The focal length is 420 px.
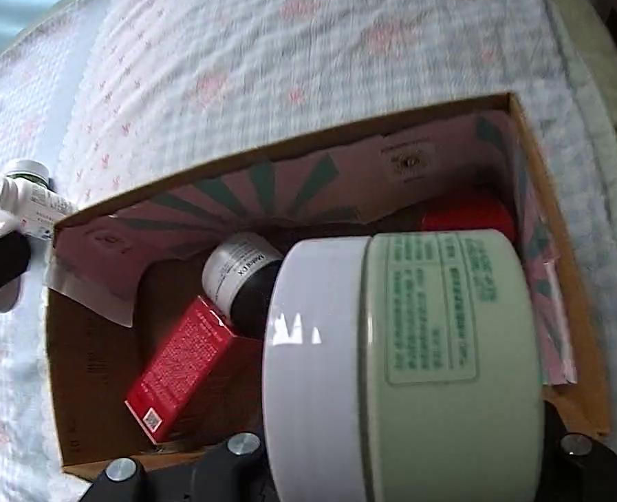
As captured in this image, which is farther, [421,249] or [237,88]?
[237,88]

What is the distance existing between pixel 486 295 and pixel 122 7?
0.652 metres

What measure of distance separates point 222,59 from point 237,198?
21.1 centimetres

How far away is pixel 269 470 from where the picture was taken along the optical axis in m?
0.078

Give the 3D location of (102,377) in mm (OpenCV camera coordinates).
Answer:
(-158, 90, 279)

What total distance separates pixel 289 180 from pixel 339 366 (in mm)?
185

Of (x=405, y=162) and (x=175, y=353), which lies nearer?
(x=405, y=162)

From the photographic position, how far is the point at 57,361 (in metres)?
0.249

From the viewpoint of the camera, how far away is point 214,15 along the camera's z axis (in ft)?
1.378

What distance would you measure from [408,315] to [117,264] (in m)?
0.301

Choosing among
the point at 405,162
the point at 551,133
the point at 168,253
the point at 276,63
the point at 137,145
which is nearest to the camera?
the point at 405,162

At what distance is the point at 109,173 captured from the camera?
0.406 meters

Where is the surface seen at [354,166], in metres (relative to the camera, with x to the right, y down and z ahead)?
(0.024, -0.045, 0.222)

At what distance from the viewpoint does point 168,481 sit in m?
0.076

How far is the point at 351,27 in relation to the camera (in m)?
0.345

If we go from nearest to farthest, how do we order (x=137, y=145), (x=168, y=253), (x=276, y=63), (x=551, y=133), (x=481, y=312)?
(x=481, y=312) < (x=551, y=133) < (x=168, y=253) < (x=276, y=63) < (x=137, y=145)

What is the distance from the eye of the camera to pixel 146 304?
0.336 metres

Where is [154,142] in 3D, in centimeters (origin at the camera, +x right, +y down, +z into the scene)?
(-15.7, -10.5, 39.0)

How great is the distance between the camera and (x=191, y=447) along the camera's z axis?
28.6 cm

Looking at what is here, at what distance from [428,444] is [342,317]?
0.082 ft

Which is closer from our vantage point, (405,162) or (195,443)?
(405,162)

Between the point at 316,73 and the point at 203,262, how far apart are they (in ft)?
0.599

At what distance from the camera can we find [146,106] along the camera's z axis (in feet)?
1.349
